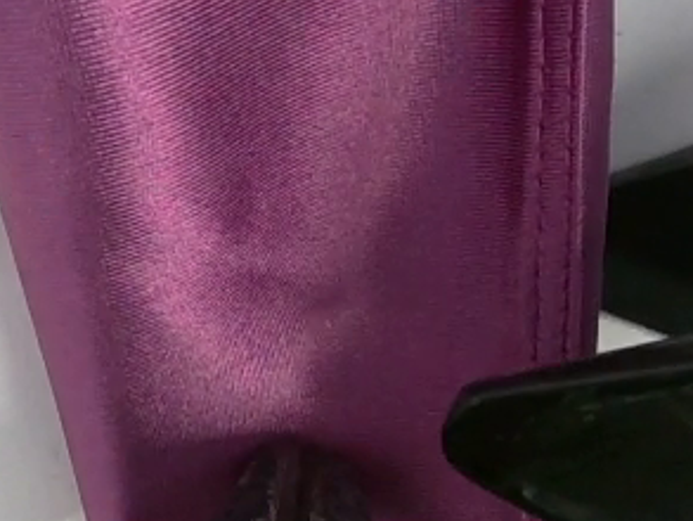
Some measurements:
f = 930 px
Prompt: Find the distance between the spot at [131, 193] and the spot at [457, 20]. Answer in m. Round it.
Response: Around 0.05 meters

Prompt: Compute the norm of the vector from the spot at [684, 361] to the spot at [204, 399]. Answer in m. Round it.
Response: Around 0.07 meters

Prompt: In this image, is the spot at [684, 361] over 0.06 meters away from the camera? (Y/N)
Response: Y

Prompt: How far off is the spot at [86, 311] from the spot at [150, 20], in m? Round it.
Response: Around 0.04 meters

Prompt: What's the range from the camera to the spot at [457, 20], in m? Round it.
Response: Around 0.13 meters

